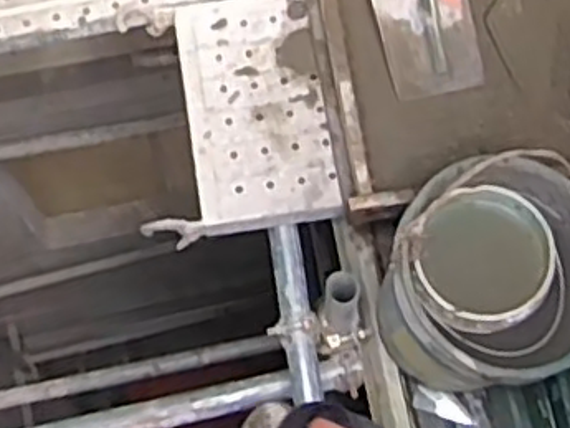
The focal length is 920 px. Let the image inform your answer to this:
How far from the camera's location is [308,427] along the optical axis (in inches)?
35.66

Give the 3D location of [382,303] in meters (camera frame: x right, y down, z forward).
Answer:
(0.164, 0.149, 1.536)

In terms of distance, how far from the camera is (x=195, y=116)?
154.5 cm

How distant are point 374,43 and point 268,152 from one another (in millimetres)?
254

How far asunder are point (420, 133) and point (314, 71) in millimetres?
213

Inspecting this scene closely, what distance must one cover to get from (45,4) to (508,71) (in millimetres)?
805

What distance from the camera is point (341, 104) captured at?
1464 millimetres

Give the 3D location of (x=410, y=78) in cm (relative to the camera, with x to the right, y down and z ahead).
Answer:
(20.5, -22.1, 149.5)

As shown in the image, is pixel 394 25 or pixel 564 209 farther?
pixel 394 25

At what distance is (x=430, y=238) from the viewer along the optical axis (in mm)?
1288

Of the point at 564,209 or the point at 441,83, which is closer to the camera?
the point at 564,209

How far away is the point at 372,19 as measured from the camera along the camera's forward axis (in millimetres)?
1537

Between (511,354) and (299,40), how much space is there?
0.645 meters

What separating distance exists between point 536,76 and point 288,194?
46.8cm

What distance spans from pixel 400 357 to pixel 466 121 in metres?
0.409

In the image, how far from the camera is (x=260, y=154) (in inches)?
60.21

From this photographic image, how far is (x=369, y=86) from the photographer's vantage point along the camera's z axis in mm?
1541

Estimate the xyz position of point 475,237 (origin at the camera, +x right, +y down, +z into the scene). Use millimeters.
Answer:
(273, 33, 1310)

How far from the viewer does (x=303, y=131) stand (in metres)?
1.538

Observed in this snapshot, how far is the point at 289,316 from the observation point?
1496mm
